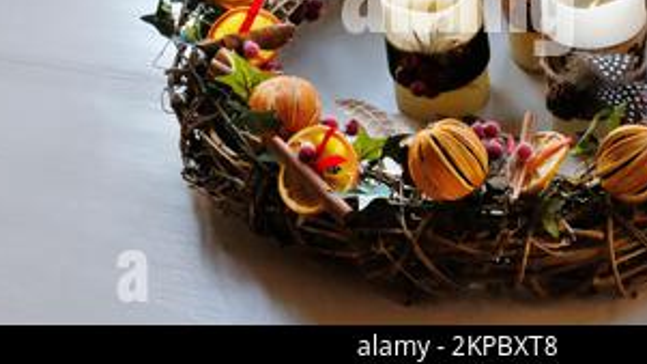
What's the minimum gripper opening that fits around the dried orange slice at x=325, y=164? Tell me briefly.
I'd put it at 6 centimeters.

